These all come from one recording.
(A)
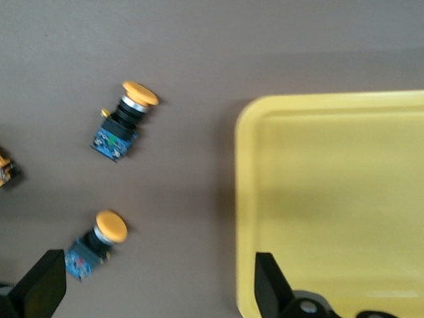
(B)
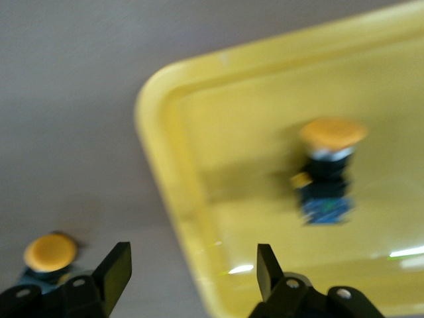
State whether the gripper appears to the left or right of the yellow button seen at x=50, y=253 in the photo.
right
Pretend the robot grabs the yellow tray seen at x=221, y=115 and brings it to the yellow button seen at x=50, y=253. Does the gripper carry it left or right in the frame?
left
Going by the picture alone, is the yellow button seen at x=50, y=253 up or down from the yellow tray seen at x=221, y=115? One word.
down
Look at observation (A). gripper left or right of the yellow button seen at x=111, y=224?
right
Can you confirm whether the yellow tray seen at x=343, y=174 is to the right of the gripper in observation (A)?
Yes.
